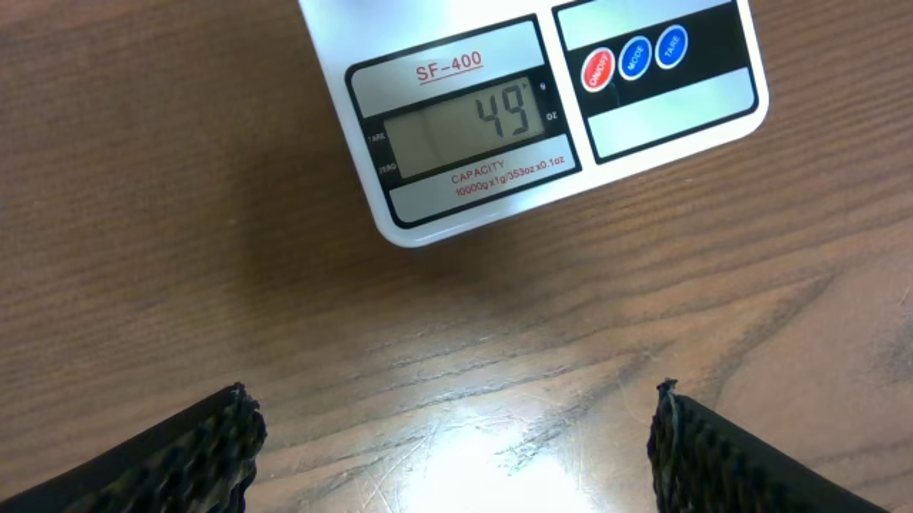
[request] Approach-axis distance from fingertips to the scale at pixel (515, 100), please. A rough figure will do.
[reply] 91 millimetres more.
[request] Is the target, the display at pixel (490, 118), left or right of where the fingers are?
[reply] For the display at pixel (490, 118), it's right.
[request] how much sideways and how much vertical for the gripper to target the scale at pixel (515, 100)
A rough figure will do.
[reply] That's 19 millimetres right and 51 millimetres up.
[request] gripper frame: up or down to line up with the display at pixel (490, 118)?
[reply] It's up in the gripper's frame.
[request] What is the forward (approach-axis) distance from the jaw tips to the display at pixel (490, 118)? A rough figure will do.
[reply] Something like 88 millimetres.
